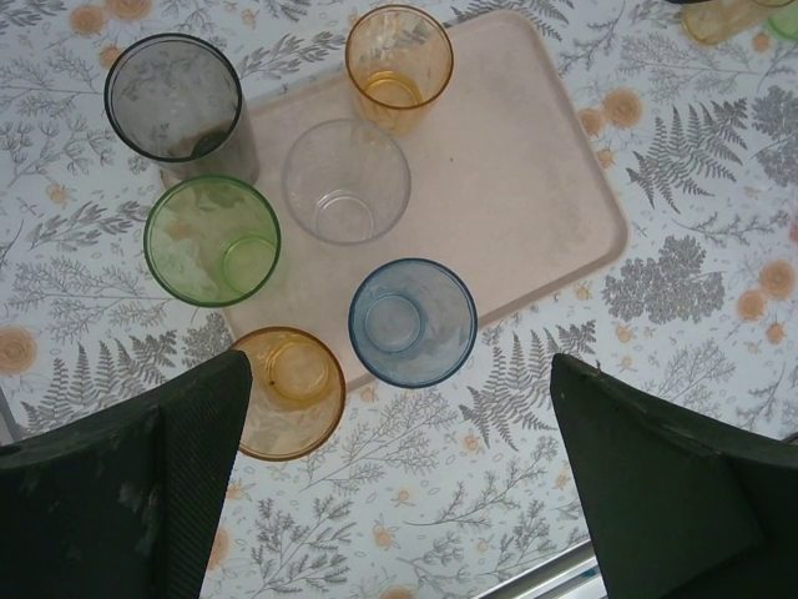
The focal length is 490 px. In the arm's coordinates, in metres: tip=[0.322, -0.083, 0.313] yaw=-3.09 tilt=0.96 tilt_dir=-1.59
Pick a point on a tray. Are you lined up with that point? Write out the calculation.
Tray: pixel (514, 206)
Going straight down, the gripper lands at: (375, 351)
Error right in the picture ≈ 0.137 m
Error up in the picture ≈ 0.136 m
Picture right, in the arm's axes = (cos(yaw), sin(yaw)) = (cos(-3.09), sin(-3.09)) = (-0.999, -0.052)
Picture up, in the arm's axes = (-sin(yaw), cos(yaw)) = (0.052, -0.999)
Move = error right * picture right + error up * picture up = 0.137 * (-0.999, -0.052) + 0.136 * (0.052, -0.999) = (-0.130, -0.143) m
Target = tip + move = (0.322, -0.083) + (-0.130, -0.143) = (0.192, -0.226) m
Distance to move = sqrt((-0.130)^2 + (-0.143)^2) = 0.193 m
Lined up (within 0.02 m)? 0.193 >= 0.02, so no
